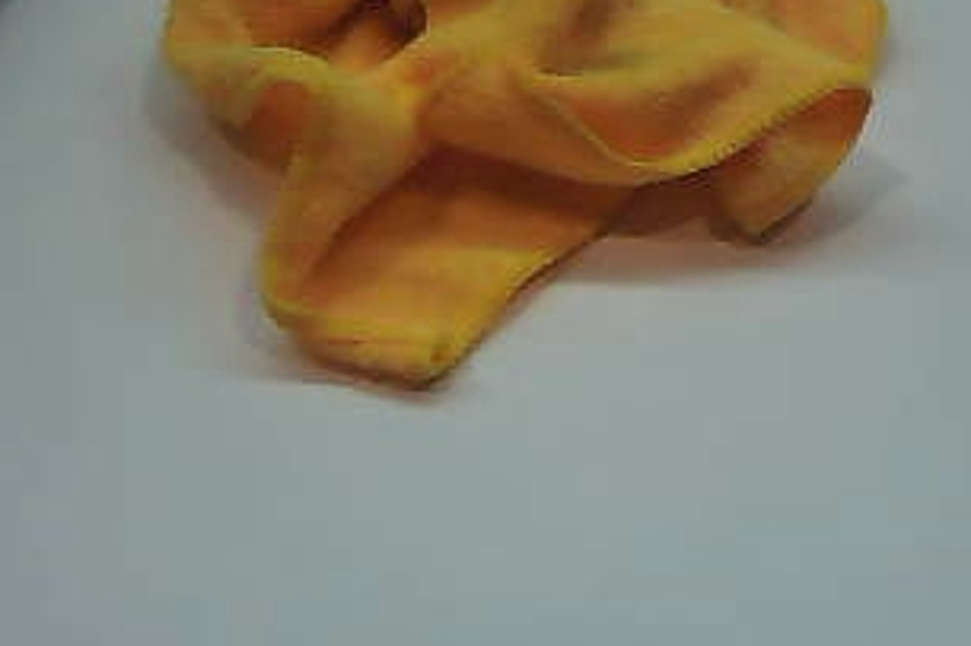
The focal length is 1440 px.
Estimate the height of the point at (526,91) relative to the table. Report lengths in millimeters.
Its height is 33 mm.
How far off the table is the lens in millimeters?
The camera is at 207 mm.
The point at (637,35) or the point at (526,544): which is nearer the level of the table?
It's the point at (526,544).
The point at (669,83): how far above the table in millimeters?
Its height is 31 mm.
